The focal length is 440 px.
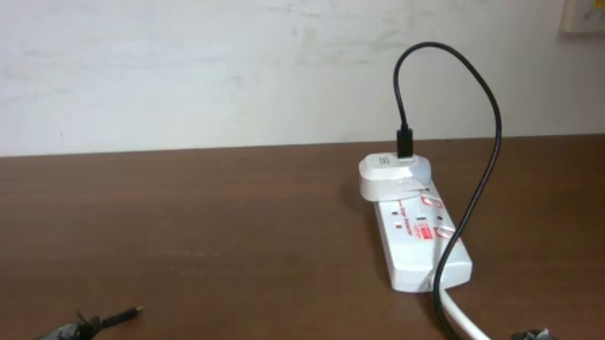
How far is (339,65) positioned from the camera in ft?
1.90

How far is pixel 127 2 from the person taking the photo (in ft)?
1.81

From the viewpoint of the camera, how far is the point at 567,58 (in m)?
0.57

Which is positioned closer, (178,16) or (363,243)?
(363,243)

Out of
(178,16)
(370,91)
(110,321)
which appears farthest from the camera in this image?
(370,91)

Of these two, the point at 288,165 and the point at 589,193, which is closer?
the point at 589,193

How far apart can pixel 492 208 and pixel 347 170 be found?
0.18m

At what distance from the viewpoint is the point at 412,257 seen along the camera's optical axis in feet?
1.15

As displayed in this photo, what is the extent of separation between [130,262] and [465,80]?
466 millimetres

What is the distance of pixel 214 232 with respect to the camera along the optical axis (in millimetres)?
442

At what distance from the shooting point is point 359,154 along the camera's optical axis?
1.939 feet

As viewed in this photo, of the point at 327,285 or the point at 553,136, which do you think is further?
the point at 553,136

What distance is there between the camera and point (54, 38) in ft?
1.88

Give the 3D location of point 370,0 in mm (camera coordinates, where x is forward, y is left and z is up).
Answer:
(545, -84, 207)

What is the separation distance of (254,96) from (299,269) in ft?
0.96

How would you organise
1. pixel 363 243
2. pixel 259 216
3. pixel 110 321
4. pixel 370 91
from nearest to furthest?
1. pixel 110 321
2. pixel 363 243
3. pixel 259 216
4. pixel 370 91

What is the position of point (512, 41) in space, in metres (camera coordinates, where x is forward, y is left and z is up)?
(0.560, -0.267, 0.164)

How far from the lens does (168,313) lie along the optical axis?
343 mm

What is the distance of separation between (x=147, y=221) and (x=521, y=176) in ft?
1.41

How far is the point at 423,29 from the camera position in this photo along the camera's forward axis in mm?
558

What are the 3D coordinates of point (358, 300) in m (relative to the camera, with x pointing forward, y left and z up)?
(0.345, -0.045, -0.104)

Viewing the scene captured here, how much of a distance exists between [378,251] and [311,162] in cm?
20.5

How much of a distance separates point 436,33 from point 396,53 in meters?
0.06
